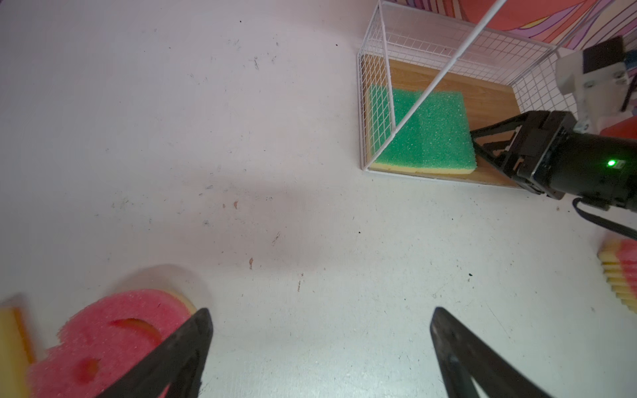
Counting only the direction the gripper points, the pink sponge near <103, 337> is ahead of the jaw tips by 0.04 meters.
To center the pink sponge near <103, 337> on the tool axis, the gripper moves 0.16 meters to the left and 0.08 meters down.
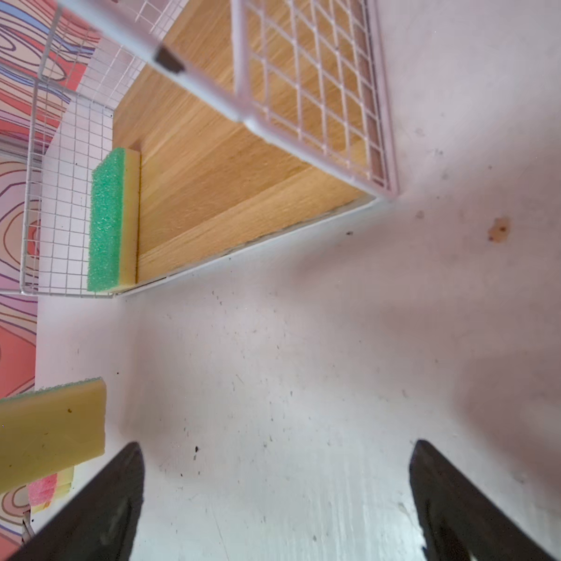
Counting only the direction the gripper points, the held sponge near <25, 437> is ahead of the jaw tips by 0.11 meters.
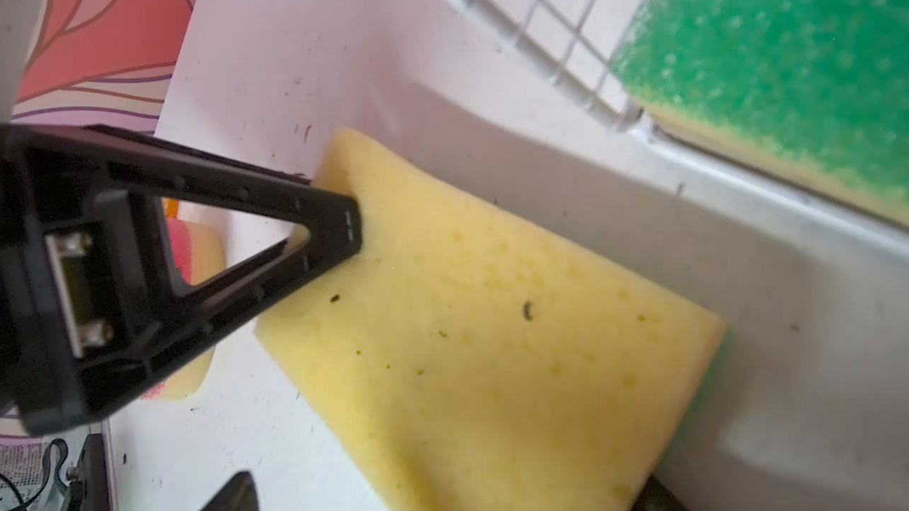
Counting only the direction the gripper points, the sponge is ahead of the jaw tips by 0.03 meters.
